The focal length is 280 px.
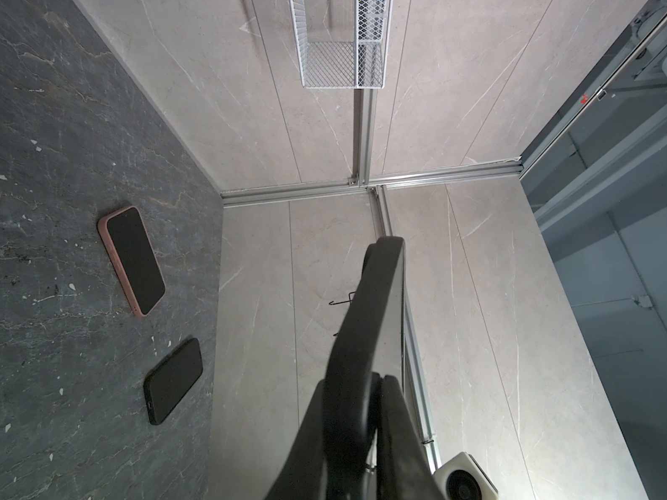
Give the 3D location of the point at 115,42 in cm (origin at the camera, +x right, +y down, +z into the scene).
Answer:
(-34.1, -30.7, 46.2)

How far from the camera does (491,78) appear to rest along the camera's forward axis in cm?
58.5

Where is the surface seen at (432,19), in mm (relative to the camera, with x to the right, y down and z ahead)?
(175, -380, 471)

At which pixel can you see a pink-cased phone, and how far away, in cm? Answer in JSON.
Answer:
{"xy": [134, 260], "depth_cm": 44.6}

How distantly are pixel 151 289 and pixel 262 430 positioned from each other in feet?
1.379

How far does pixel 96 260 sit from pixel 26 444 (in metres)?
0.187

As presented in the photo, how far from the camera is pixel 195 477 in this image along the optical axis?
0.566 m

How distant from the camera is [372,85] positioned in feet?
1.466

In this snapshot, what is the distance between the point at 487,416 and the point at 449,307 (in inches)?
9.92

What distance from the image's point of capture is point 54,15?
1.189ft

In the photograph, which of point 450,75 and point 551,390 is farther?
point 551,390

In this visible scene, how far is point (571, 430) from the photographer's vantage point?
63.8 cm

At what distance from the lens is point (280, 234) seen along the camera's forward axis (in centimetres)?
86.8

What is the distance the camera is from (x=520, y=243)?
800mm

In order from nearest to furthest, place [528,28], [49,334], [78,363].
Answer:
[49,334] → [78,363] → [528,28]

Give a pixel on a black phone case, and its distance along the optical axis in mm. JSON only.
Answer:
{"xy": [174, 381], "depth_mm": 516}

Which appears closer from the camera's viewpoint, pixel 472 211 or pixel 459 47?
pixel 459 47

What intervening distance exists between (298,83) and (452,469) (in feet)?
1.991

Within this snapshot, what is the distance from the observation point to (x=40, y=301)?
32.0 cm
